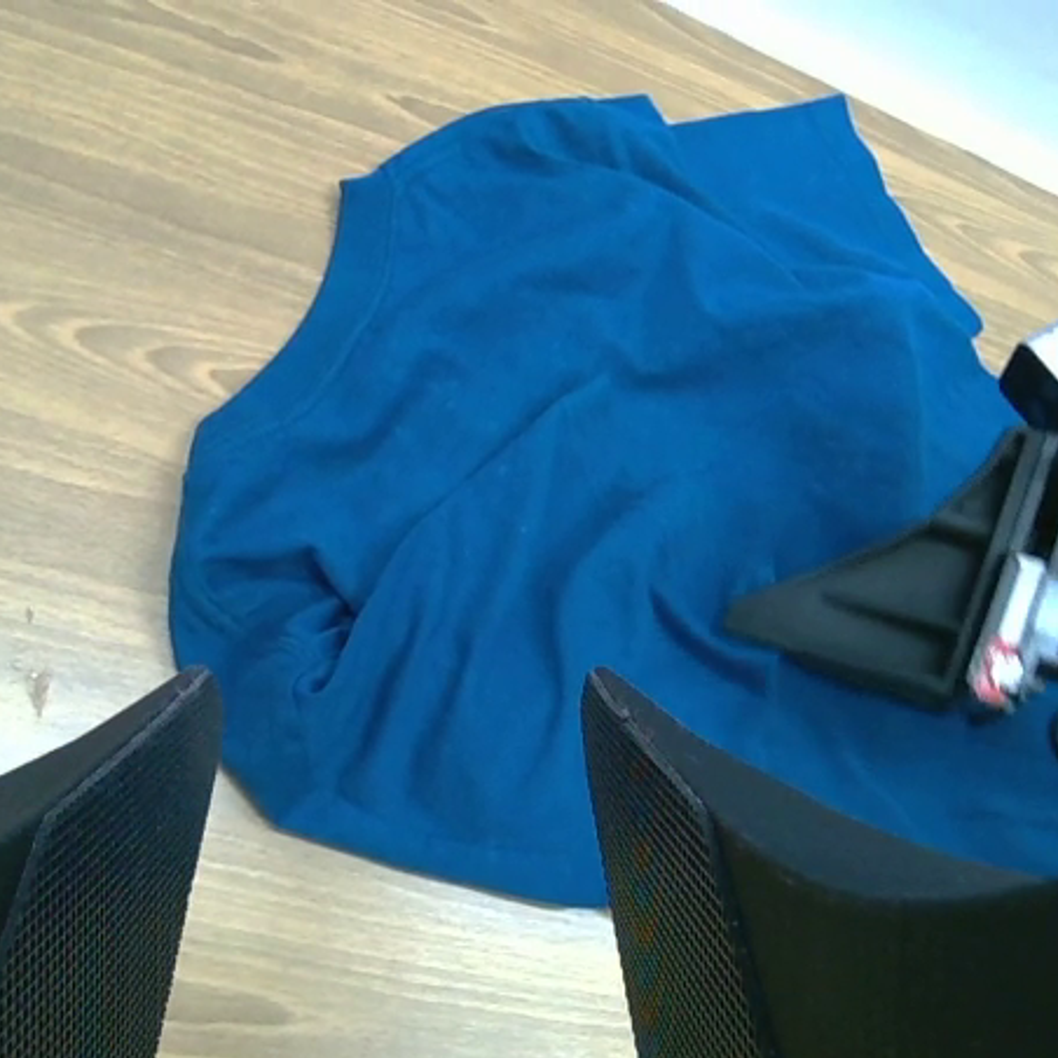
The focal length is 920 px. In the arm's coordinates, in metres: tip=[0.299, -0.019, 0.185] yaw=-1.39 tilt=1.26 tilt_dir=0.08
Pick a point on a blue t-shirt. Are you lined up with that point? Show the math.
Blue t-shirt: at (623, 368)
Spot straight below the gripper: (253, 810)
Gap right in the picture ≈ 0.146 m
Gap up in the picture ≈ 0.194 m
Picture right, in the arm's axes = (cos(yaw), sin(yaw)) = (cos(-1.39), sin(-1.39)) = (0.180, -0.984)
Picture up, in the arm's axes = (-sin(yaw), cos(yaw)) = (0.984, 0.180)
Move = gap right × picture right + gap up × picture up = 0.146 × (0.180, -0.984) + 0.194 × (0.984, 0.180) = (0.217, -0.109) m
Goal = tip + move = (0.299, -0.019) + (0.217, -0.109) = (0.516, -0.128) m
Length of the move = √(0.217² + (-0.109)²) = 0.243 m
Lined up (within 0.02 m)? 0.243 ≥ 0.02, so no
